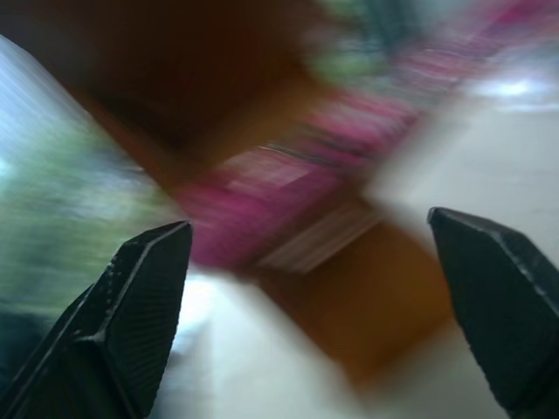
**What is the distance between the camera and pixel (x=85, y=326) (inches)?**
2.4

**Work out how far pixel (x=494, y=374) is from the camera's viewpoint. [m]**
0.077

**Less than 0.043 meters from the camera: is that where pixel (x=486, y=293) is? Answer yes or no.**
no

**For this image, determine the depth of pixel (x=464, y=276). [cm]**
8.9

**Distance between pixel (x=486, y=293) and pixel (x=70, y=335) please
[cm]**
8.7

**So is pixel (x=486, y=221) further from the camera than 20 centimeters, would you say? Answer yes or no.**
no

